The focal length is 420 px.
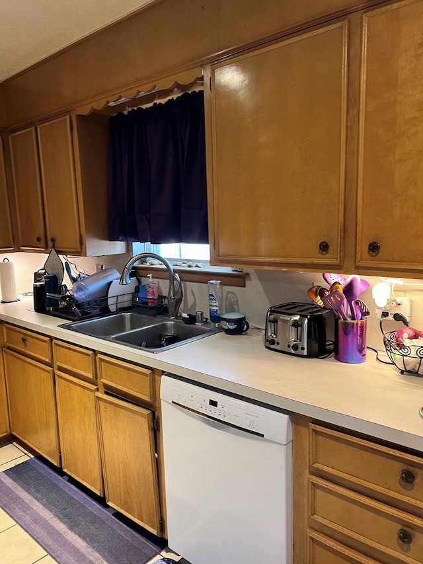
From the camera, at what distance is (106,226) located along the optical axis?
107 inches

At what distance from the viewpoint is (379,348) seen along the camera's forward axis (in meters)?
1.74

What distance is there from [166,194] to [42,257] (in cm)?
157

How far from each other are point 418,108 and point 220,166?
802 mm

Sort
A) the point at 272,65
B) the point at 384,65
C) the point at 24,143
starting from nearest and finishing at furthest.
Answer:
the point at 384,65, the point at 272,65, the point at 24,143

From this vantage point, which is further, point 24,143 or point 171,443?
point 24,143

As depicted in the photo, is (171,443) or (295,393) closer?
(295,393)

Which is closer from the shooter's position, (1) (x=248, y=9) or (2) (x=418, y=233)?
(2) (x=418, y=233)

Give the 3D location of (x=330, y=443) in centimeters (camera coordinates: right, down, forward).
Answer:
(36, 49, 128)

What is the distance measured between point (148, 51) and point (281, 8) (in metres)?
0.71

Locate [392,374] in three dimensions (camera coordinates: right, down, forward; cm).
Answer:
(64, 33, 149)

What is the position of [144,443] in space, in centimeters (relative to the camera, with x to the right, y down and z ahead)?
(-29, 71, 185)

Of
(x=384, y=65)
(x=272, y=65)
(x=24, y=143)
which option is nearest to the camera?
(x=384, y=65)

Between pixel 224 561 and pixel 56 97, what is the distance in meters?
2.57

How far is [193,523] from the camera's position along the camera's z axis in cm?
168

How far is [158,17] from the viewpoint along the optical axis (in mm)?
1919

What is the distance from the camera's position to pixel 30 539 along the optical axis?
2.04 metres

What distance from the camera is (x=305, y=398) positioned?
1327mm

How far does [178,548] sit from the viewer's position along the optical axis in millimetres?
1770

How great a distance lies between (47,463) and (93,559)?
3.06 feet

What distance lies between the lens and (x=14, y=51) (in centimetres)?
245

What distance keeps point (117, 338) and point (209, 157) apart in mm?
996

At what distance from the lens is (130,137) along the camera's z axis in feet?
8.37
